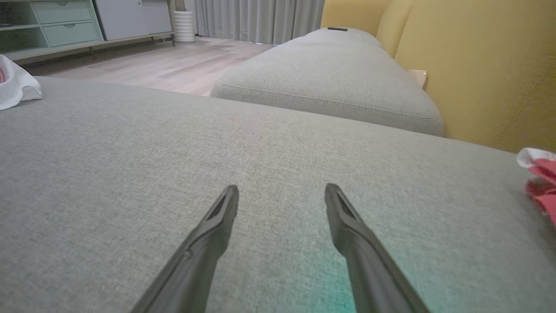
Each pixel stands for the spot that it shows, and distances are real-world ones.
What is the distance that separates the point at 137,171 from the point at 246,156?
78mm

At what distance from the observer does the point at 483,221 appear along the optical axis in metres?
0.142

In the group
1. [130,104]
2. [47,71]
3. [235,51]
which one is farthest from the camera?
[235,51]

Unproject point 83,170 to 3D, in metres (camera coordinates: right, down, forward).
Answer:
(-0.136, -0.002, 0.145)

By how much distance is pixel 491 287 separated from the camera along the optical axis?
105mm

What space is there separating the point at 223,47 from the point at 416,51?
273.3 cm

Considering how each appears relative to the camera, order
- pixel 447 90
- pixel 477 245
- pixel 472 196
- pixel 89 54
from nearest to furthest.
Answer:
pixel 477 245 → pixel 472 196 → pixel 447 90 → pixel 89 54

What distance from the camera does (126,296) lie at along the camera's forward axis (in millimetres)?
89

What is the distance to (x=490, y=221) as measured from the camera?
0.143 meters

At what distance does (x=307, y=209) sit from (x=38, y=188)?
17.4 cm

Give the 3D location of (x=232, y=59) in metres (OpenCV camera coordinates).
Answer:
(-0.496, -1.242, 2.304)

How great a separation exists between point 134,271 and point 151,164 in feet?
0.273

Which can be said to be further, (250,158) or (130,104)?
(130,104)

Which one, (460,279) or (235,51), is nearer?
(460,279)

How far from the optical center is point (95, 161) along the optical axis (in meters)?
0.155

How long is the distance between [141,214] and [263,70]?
493mm

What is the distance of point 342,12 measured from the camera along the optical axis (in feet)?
7.376

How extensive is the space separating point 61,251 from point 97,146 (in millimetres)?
99

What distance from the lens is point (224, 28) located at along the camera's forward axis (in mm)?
3479

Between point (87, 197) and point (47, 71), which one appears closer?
point (87, 197)

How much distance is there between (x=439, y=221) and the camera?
0.455 feet

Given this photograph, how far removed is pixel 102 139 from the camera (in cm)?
17.8

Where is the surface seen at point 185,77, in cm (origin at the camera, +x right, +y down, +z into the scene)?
(-72.9, -75.4, 166.1)
